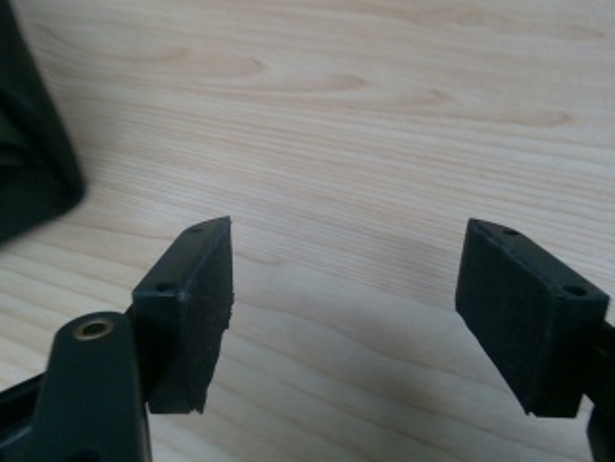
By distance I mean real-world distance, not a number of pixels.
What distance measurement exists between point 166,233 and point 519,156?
13.6cm

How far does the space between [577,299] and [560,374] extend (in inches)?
0.58

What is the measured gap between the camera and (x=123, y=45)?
21.6 cm

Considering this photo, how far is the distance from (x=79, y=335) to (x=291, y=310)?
0.076 m

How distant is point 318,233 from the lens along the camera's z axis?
147 millimetres

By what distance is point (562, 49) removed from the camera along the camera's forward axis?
7.41 inches

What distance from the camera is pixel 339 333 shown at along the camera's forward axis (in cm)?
12.8

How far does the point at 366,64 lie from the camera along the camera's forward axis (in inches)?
7.58

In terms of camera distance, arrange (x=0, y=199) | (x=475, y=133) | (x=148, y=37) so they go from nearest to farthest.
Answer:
(x=0, y=199) < (x=475, y=133) < (x=148, y=37)

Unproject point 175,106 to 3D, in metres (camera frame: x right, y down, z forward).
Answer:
(-0.060, -0.056, 0.188)

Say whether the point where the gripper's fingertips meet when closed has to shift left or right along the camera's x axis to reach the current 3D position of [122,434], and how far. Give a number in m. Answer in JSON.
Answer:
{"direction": "left", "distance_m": 0.029}

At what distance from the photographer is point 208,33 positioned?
21.6cm

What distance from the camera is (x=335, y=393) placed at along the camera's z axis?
4.69 inches

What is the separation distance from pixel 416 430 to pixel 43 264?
137 millimetres

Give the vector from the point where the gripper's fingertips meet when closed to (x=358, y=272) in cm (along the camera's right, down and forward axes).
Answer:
(0.9, 0.5, 2.6)

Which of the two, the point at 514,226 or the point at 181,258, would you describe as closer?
the point at 181,258

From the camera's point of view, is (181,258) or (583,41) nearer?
(181,258)

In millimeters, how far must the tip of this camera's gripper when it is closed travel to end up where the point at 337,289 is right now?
26

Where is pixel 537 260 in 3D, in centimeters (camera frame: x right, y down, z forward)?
(4.3, 0.6, 7.7)

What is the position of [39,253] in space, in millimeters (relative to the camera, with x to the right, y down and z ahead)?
(-99, 8, 152)

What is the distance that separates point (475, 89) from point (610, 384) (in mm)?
143

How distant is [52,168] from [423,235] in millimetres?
131

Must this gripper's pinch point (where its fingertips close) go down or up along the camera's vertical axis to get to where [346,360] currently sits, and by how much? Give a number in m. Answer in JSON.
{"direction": "down", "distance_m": 0.030}

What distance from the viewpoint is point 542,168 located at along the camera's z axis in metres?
0.155

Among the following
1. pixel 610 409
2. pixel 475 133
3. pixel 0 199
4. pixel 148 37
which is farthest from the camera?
pixel 148 37

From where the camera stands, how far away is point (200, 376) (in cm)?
7.9

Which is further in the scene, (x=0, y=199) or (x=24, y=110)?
(x=0, y=199)
